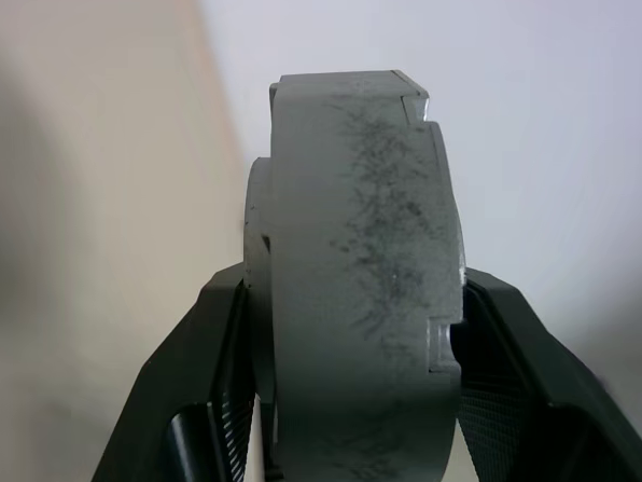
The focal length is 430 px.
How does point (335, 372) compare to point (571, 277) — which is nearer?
point (335, 372)

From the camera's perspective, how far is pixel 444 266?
2.64 inches

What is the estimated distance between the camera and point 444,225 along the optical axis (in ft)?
0.226

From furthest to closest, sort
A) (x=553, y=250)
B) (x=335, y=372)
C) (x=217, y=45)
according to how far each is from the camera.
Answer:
(x=553, y=250), (x=217, y=45), (x=335, y=372)

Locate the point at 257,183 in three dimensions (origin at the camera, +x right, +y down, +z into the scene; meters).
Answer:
(-0.012, -0.011, 0.079)

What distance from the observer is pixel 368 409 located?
0.219 feet

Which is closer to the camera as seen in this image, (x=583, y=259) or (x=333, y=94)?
(x=333, y=94)

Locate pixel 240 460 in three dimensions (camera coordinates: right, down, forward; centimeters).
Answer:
(-1.4, 3.7, 7.1)

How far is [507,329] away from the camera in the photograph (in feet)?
0.227

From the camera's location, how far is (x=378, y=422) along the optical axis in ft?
0.223

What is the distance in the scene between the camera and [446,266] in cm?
6.7

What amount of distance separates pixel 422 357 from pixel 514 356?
14mm

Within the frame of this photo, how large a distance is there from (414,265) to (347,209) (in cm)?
1.4

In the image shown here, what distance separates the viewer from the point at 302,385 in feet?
0.215

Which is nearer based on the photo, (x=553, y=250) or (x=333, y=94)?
(x=333, y=94)

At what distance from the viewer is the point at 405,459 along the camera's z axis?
0.073m

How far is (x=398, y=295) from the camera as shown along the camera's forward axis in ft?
0.216

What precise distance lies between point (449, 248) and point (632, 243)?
40.31 inches

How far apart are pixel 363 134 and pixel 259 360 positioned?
0.046m

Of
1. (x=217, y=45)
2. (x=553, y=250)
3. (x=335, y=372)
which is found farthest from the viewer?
(x=553, y=250)

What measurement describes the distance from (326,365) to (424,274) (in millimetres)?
21

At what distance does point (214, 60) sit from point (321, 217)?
60.9 centimetres

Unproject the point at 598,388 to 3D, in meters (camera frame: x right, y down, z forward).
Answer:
(0.040, 0.021, 0.062)
